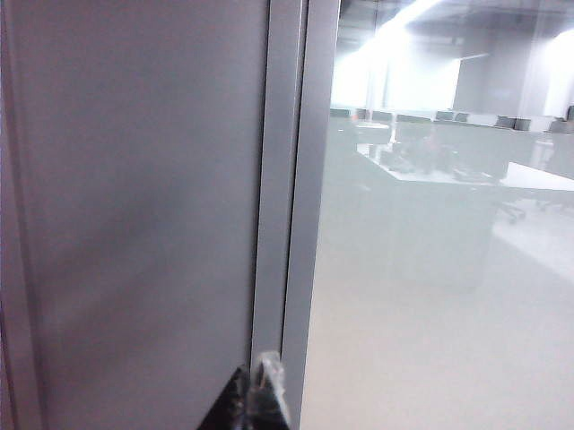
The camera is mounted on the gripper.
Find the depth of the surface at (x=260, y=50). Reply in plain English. That's 0.335 metres.
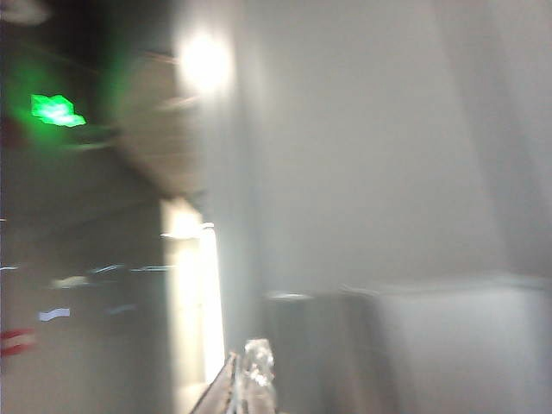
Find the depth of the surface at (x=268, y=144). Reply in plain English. That's 0.357 metres.
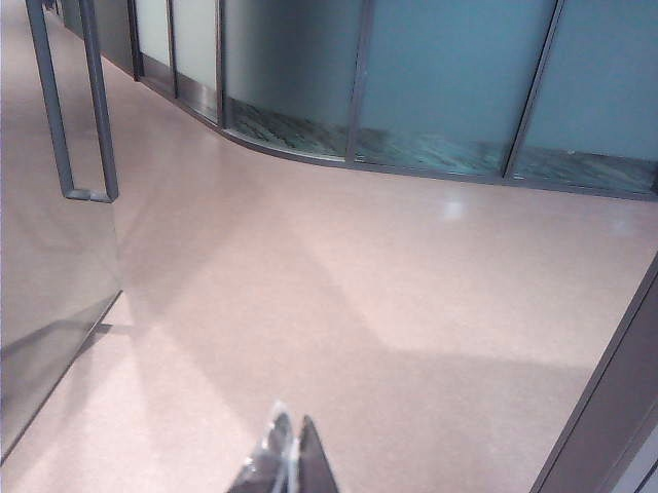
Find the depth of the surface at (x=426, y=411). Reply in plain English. That's 1.216 metres.
